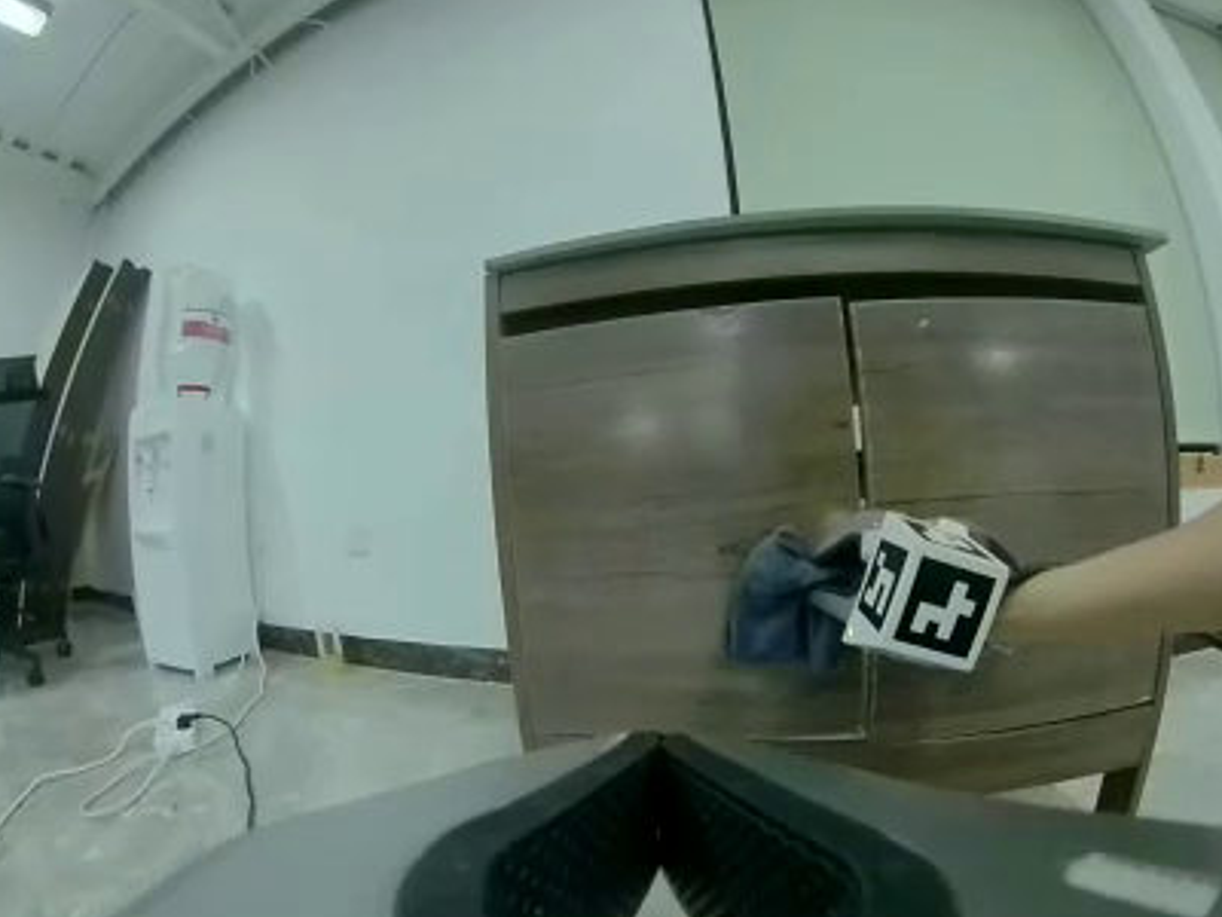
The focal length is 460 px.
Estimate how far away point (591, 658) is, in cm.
47.3
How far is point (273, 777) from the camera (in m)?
0.630
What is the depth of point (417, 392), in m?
1.133
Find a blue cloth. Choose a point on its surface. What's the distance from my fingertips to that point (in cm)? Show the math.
Where the fingertips would meet: at (673, 719), depth ≈ 11.0 cm
Blue cloth: at (774, 618), depth ≈ 40.5 cm
Ahead = object depth - fingertip depth = 40.5 - 11.0 = 29.5 cm
Right of the fingertips ≈ 11.3 cm
Down from the fingertips ≈ 4.8 cm
Total distance = √(ahead² + right² + down²) = √(29.5² + 11.3² + 4.8²) = 32.0 cm
